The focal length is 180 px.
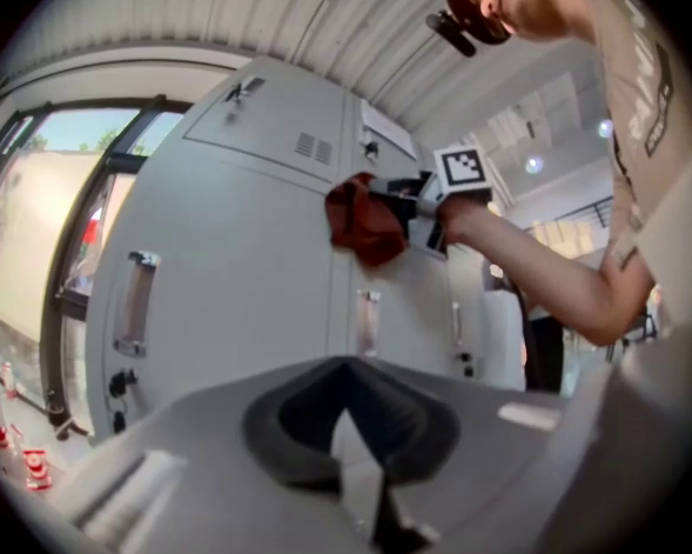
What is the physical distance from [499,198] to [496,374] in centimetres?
696.8

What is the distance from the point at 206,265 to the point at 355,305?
7.75 inches

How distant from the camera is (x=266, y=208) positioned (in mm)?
211

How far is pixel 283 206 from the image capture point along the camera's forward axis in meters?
0.23

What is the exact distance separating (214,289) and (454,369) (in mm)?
499

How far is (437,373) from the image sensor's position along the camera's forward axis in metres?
0.33

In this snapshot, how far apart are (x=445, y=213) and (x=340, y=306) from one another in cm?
19.2

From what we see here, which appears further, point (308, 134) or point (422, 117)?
point (422, 117)

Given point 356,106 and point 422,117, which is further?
point 422,117

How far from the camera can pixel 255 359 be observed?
172 mm

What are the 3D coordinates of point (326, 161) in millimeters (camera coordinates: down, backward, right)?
(-209, -284, -36)

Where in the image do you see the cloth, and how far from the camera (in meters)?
[362,218], 0.246 meters

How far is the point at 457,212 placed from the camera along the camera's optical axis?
0.669 ft

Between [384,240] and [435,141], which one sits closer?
[384,240]

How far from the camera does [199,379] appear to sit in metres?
0.14

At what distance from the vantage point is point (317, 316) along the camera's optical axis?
8.71 inches

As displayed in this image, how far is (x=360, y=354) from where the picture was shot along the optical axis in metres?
0.24

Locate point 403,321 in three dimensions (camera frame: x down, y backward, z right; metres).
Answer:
(0.079, -0.301, 0.102)
